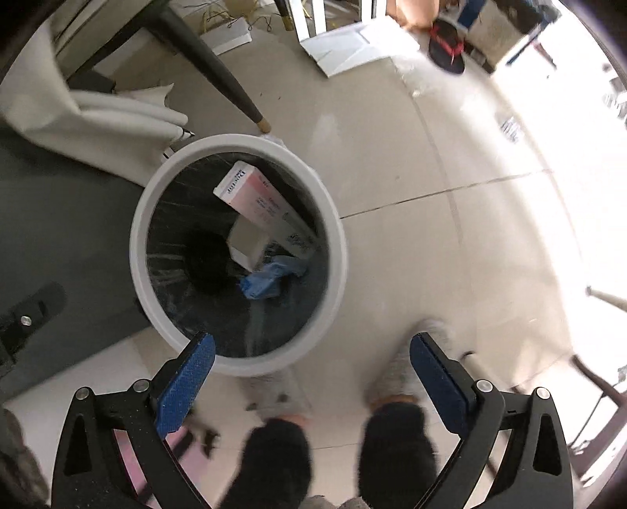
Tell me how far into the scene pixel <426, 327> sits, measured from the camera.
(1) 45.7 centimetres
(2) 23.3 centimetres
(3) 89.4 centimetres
1
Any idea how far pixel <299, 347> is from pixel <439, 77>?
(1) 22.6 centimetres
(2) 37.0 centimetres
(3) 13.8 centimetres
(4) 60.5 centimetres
4
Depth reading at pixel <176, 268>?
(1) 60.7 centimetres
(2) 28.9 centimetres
2
